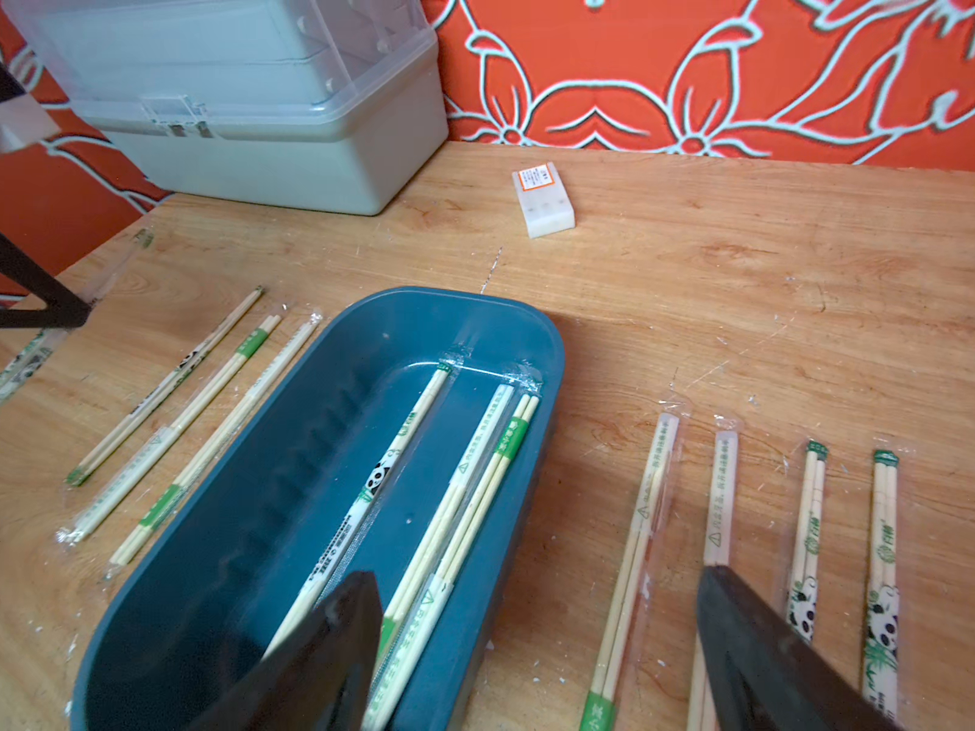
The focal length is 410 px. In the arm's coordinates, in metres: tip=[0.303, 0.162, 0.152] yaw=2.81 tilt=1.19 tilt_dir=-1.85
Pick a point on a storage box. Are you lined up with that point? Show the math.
Storage box: at (283, 467)
Going straight down, the gripper lands at: (578, 670)
Gap right in the image: about -0.171 m
Gap up in the image: about 0.091 m
Image right, in the arm's axes = (cos(yaw), sin(yaw)) = (cos(2.81), sin(2.81)) = (-0.946, 0.326)
Image up, in the arm's axes = (-sin(yaw), cos(yaw)) = (-0.326, -0.946)
Move = gap right * image right + gap up * image up = -0.171 * (-0.946, 0.326) + 0.091 * (-0.326, -0.946) = (0.132, -0.142) m
New position = tip + move = (0.303, 0.162) + (0.132, -0.142) = (0.435, 0.020) m
Distance to move = sqrt(0.132^2 + (-0.142)^2) = 0.194 m
Lined up (within 0.02 m)? 0.194 >= 0.02, so no
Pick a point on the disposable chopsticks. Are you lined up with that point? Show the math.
Disposable chopsticks: at (478, 455)
Going straight down, the gripper lands at: (578, 670)
Gap right in the image: about -0.058 m
Gap up in the image: about 0.106 m
Image right, in the arm's axes = (cos(yaw), sin(yaw)) = (cos(2.81), sin(2.81)) = (-0.946, 0.326)
Image up, in the arm's axes = (-sin(yaw), cos(yaw)) = (-0.326, -0.946)
Move = gap right * image right + gap up * image up = -0.058 * (-0.946, 0.326) + 0.106 * (-0.326, -0.946) = (0.020, -0.119) m
New position = tip + move = (0.303, 0.162) + (0.020, -0.119) = (0.323, 0.043) m
Distance to move = sqrt(0.020^2 + (-0.119)^2) = 0.121 m
Lined up (within 0.02 m)? 0.121 >= 0.02, so no
